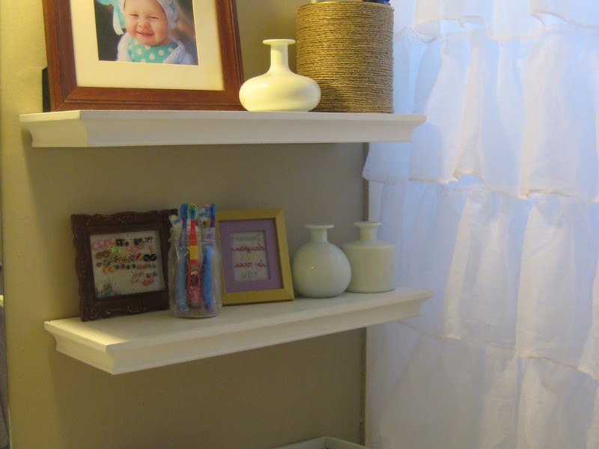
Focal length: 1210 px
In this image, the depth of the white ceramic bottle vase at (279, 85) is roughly one hundred ninety-four centimetres.
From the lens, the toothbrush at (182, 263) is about one hundred ninety-two centimetres away.
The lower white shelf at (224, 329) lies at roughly one hundred eighty-eight centimetres from the camera.
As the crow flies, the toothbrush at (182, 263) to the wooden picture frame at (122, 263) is eleven centimetres.
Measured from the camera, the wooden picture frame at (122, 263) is one hundred ninety-five centimetres away.
